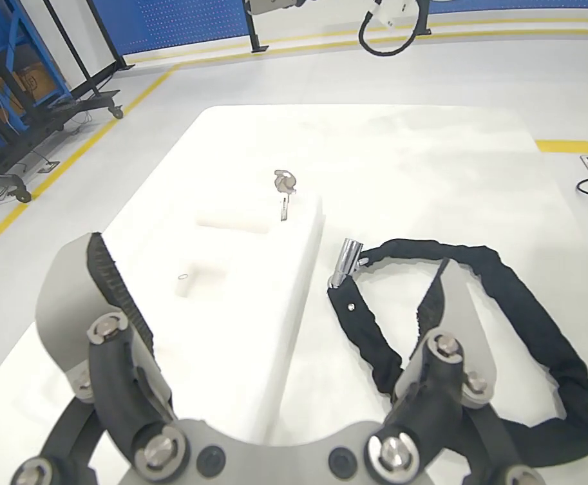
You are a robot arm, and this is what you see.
Along the camera's viewing axis, the surface at (494, 270) is 302mm out.
The real-world distance between the surface at (281, 370) and the surface at (362, 353) is approximately 74mm.
In camera coordinates, the surface at (390, 337) has a depth of 292mm.
The camera's distance to the surface at (321, 160) is greater than its distance to the surface at (281, 370) by 220mm.
Going straight from the surface at (321, 160) to the surface at (535, 291) covers 325mm.
